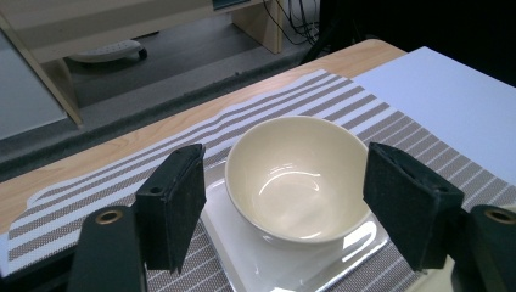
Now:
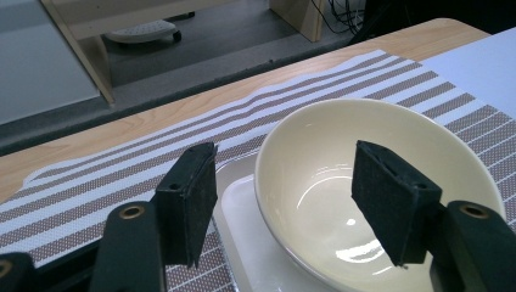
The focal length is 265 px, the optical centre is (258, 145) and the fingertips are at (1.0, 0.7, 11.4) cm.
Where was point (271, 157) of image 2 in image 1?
[237, 163]
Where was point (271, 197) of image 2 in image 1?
[239, 194]
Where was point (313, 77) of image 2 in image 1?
[269, 95]
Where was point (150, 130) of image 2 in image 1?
[135, 149]
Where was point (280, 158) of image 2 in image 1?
[243, 163]
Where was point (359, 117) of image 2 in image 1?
[298, 129]
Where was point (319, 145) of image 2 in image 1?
[271, 151]
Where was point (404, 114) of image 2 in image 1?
[329, 127]
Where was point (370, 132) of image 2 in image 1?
[307, 140]
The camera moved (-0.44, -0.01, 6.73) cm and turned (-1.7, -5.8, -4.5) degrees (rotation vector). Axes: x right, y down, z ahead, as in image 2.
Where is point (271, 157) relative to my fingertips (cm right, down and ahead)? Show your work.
Match in image 1: (237, 163)
Lens distortion: small
Without the rotation = (237, 163) rotated by (1.7, 5.8, 4.5) degrees = (263, 154)
Disparity in x = 263 - 271 = -8 px, too small to triangulate
Depth ≈ 16.1 cm
Right of the camera = (x - centre x) · depth / focal length = (271 - 258) · 16.1 / 265 = 0.8 cm
Down from the camera = (y - centre y) · depth / focal length = (157 - 145) · 16.1 / 265 = 0.7 cm
From the fingertips = (right, down, depth) - fingertips = (0.8, 0.7, 16.1) - (1.0, 0.7, 11.4) = (-0.2, 0.0, 4.7) cm
If I closed now, would that point be between the fingertips? no
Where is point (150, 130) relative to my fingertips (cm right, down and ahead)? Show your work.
Match in image 1: (135, 149)
Lens distortion: small
Without the rotation = (135, 149) rotated by (1.7, 5.8, 4.5) degrees = (167, 133)
Disparity in x = 167 - 150 = 17 px
Pixels from centre = 167 - 258 = -91 px
Depth = (focal length · move right - pixels from centre · move ahead) / disparity = (265 · (-0.44) - (-91) · 6.73) / 17 = (-116.6 - (-612.43)) / 17 = 495.83 / 17 = 29.2 cm
Right of the camera ≈ -12.0 cm
Down from the camera ≈ -1.7 cm
From the fingertips = (right, down, depth) - fingertips = (-12.0, -1.7, 29.2) - (1.0, 0.7, 11.4) = (-13.0, -2.4, 17.8) cm
If I closed now, would that point be between the fingertips? no
